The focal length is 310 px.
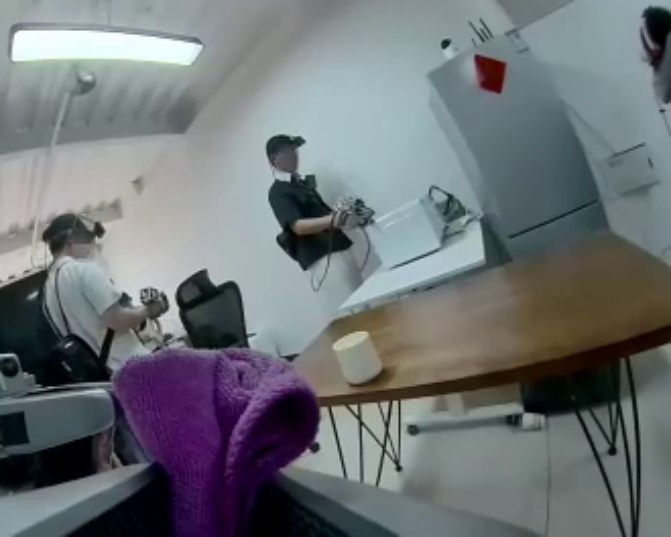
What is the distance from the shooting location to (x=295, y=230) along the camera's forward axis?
2141 mm

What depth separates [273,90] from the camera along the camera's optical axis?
2733mm

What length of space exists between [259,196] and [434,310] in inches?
97.24

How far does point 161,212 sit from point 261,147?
1.80m

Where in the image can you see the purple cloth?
(210, 436)

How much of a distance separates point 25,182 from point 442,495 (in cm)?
422.6

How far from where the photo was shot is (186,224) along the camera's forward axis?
11.659 feet

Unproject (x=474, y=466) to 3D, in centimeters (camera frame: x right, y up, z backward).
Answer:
(64.6, -78.4, -118.9)

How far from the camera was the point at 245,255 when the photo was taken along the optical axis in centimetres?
329.2

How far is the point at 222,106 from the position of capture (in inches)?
117.33

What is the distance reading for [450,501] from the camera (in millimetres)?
1054

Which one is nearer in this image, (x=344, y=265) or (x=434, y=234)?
(x=434, y=234)

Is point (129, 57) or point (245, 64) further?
point (245, 64)

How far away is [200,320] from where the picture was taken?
1.79 meters

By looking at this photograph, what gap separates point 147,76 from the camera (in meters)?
2.31

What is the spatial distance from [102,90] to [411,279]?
2.87 meters

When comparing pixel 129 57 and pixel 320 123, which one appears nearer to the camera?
pixel 129 57

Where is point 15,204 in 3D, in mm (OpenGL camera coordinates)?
(-3448, 936, -2237)
